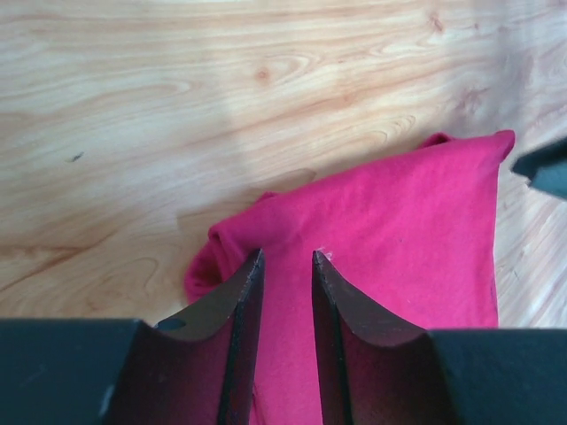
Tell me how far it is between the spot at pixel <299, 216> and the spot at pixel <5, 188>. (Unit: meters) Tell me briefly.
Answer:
roughly 0.105 metres
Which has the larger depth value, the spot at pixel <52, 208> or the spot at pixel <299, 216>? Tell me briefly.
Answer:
The spot at pixel <299, 216> is further.
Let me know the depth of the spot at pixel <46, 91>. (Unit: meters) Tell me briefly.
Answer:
Close to 0.106 metres.
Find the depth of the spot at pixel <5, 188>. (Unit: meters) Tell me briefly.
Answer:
Its depth is about 0.103 metres.
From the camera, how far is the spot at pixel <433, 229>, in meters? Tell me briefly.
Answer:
The spot at pixel <433, 229> sits about 0.231 metres away.
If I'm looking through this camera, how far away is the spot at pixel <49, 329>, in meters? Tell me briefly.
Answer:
Estimated at 0.033 metres.
